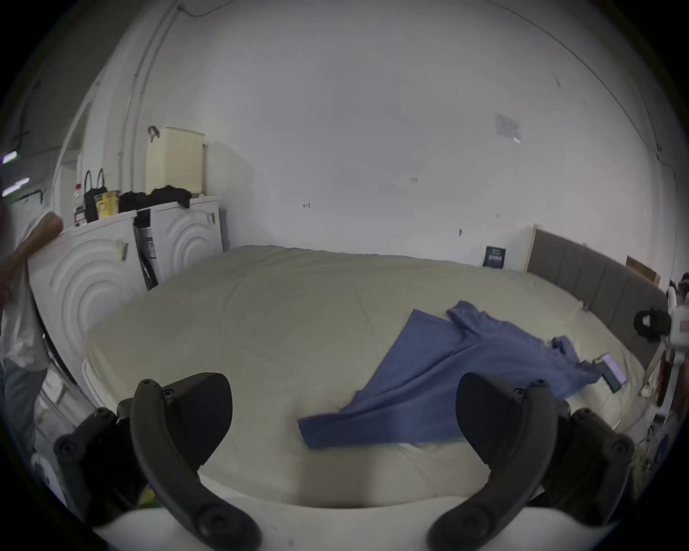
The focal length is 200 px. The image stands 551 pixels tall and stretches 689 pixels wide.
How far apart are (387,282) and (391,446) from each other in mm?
609

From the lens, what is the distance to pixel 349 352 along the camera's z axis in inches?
17.02

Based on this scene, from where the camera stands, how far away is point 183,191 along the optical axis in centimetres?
83.7

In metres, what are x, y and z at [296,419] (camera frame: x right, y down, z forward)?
(-0.078, 0.235, 0.276)

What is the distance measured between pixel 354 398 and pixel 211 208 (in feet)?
4.292

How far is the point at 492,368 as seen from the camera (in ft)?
1.155

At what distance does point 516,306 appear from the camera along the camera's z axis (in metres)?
0.617

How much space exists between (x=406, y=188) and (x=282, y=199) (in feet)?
2.514

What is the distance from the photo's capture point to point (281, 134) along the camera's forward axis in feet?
3.430

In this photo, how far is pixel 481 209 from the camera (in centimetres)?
106.7

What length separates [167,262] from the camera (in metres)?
0.770

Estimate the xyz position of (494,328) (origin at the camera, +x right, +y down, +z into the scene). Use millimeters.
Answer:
(437, 153, 479)

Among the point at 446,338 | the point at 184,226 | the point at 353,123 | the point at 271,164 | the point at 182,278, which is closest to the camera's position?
the point at 446,338

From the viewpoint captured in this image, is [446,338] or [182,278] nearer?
[446,338]

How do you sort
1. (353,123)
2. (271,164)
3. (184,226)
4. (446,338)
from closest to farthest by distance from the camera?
1. (446,338)
2. (184,226)
3. (353,123)
4. (271,164)

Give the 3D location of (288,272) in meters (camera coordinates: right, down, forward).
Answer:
(-0.237, -0.017, 0.835)

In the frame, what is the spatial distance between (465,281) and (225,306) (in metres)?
0.974

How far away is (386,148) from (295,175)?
0.572m

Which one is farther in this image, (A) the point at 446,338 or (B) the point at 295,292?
(B) the point at 295,292

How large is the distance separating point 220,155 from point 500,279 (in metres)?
1.945

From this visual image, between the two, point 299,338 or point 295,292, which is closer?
point 299,338

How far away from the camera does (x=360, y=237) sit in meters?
1.240

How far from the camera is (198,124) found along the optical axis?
1.026 metres
